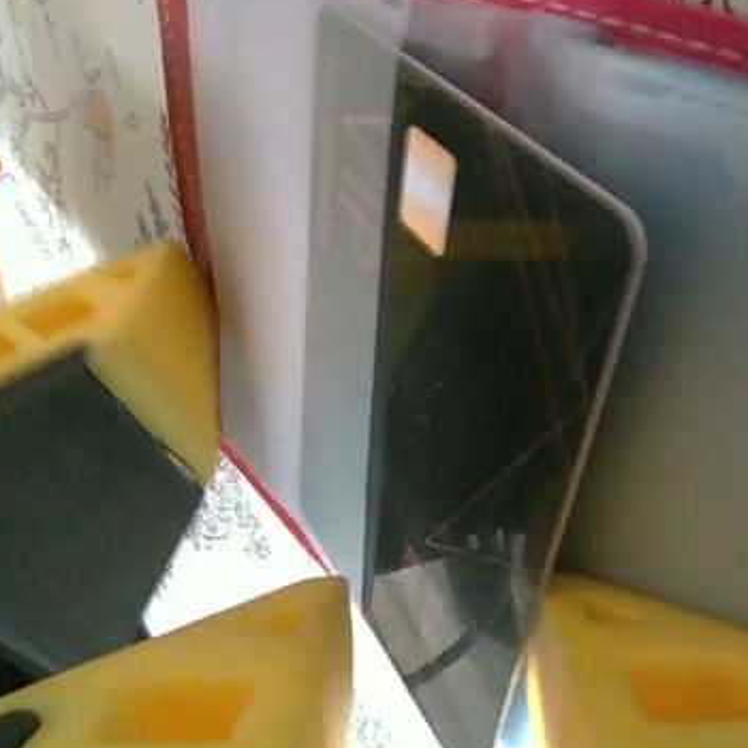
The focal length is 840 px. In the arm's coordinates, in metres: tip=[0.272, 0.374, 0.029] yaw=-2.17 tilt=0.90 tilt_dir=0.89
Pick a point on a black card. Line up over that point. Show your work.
Black card: at (490, 402)
Spot straight below the gripper: (485, 586)
Error right in the picture ≈ -0.001 m
Error up in the picture ≈ 0.024 m
Picture right, in the arm's axes = (cos(yaw), sin(yaw)) = (cos(-2.17), sin(-2.17)) = (-0.564, -0.826)
Picture up, in the arm's axes = (-sin(yaw), cos(yaw)) = (0.826, -0.564)
Move = error right × picture right + error up × picture up = -0.001 × (-0.564, -0.826) + 0.024 × (0.826, -0.564) = (0.020, -0.013) m
Target = tip + move = (0.272, 0.374) + (0.020, -0.013) = (0.292, 0.361) m
Length of the move = √(0.020² + (-0.013)²) = 0.024 m
Lined up already (within 0.02 m)? 0.024 ≥ 0.02, so no
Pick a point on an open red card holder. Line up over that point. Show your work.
Open red card holder: at (597, 7)
Spot straight below the gripper: (485, 586)
Error right in the picture ≈ 0.006 m
Error up in the picture ≈ 0.064 m
Picture right, in the arm's axes = (cos(yaw), sin(yaw)) = (cos(-2.17), sin(-2.17)) = (-0.564, -0.826)
Picture up, in the arm's axes = (-sin(yaw), cos(yaw)) = (0.826, -0.564)
Move = error right × picture right + error up × picture up = 0.006 × (-0.564, -0.826) + 0.064 × (0.826, -0.564) = (0.049, -0.041) m
Target = tip + move = (0.272, 0.374) + (0.049, -0.041) = (0.321, 0.333) m
Length of the move = √(0.049² + (-0.041)²) = 0.064 m
Lined up already (within 0.02 m)? 0.064 ≥ 0.02, so no
